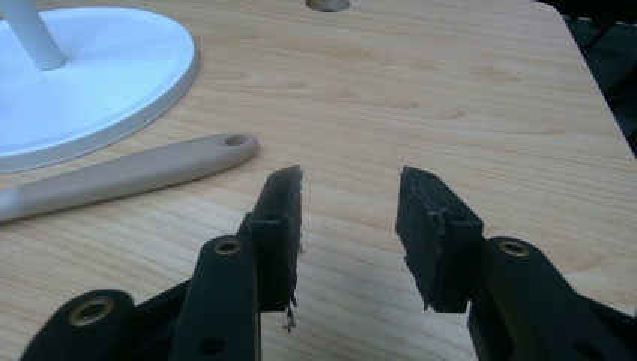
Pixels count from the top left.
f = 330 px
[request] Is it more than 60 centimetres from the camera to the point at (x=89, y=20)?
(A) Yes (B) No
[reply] B
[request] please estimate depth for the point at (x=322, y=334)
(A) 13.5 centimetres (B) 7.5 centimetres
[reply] A
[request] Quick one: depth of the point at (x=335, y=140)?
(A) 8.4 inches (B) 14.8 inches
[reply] A
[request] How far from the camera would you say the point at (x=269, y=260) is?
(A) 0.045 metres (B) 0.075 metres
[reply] B
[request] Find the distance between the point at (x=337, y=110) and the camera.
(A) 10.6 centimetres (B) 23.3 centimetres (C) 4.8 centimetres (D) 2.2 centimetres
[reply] B
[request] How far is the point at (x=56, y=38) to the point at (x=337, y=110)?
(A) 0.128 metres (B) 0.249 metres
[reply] B
